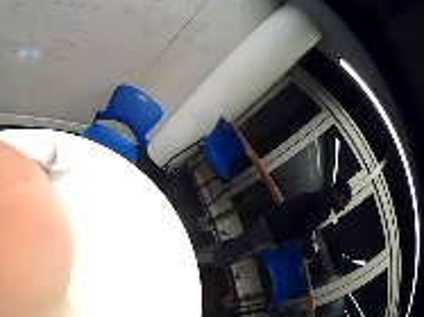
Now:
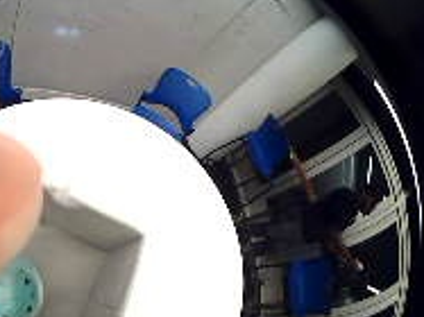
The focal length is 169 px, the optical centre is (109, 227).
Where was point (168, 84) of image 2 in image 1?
[120, 101]
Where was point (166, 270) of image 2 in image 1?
[112, 275]
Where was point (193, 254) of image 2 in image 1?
[140, 258]
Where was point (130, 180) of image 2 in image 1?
[73, 198]
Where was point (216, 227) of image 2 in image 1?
[164, 230]
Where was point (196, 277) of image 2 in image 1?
[144, 278]
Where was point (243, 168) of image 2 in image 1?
[203, 170]
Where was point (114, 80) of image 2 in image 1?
[72, 100]
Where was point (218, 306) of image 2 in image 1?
[174, 304]
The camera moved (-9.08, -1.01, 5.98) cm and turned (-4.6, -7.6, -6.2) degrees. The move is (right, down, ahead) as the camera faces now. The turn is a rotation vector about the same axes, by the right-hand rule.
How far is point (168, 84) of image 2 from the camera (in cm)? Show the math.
In image 1: (120, 101)
Lens distortion: too large to triangulate
Estimated depth: about 95.6 cm
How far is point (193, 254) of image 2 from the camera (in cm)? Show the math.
In image 1: (140, 258)
Lens distortion: too large to triangulate
Estimated depth: about 47.4 cm
